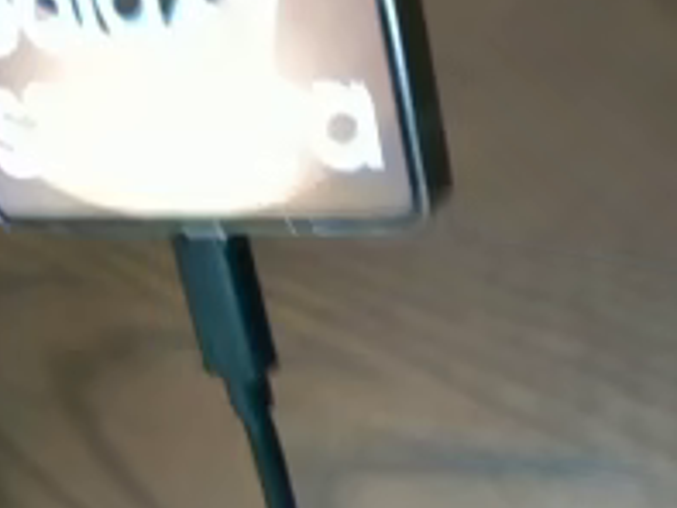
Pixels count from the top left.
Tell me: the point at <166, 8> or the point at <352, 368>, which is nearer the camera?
The point at <166, 8>
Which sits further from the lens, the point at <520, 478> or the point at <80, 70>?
The point at <520, 478>
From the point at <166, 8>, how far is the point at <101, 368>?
~29.9 cm
